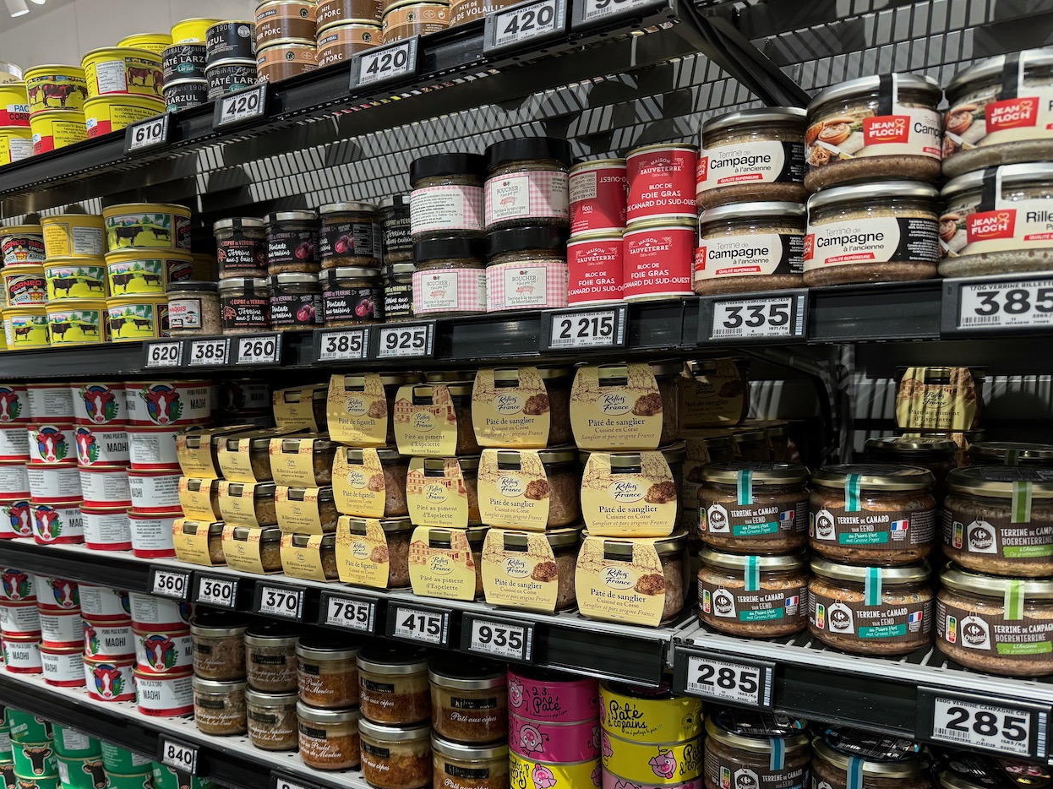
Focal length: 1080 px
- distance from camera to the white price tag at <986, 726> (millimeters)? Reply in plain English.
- Maybe 679 millimetres.
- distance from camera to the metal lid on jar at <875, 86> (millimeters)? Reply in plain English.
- Maybe 702 millimetres.
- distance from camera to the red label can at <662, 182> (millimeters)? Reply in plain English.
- Maybe 797 millimetres.
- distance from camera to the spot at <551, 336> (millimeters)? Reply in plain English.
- Maybe 812 millimetres.
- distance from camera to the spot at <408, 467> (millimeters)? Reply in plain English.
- Maybe 1000 millimetres.
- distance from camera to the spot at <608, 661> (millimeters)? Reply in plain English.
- Maybe 844 millimetres.
